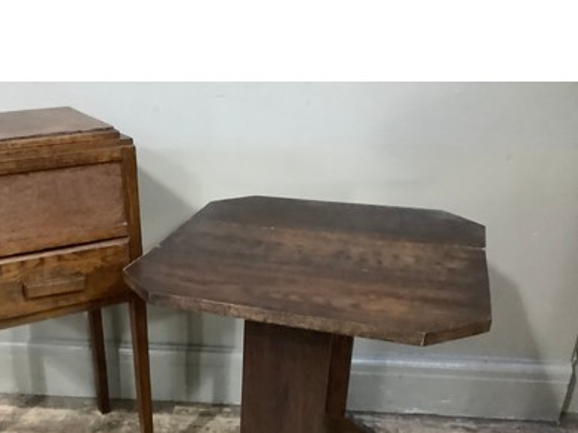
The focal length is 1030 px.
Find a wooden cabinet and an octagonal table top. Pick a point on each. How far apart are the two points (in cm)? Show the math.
Wooden cabinet: pixel (20, 242), depth ~ 183.4 cm
Octagonal table top: pixel (326, 267), depth ~ 171.0 cm
Gap across the image ~ 53.5 cm
Depth gap = 183.4 - 171.0 = 12.4 cm
Straight-line distance = sqrt(gap across the image**2 + depth gap**2) = sqrt(53.5**2 + 12.4**2) = 54.9 cm
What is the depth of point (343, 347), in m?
2.163
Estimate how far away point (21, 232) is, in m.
1.829
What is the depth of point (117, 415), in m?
2.430
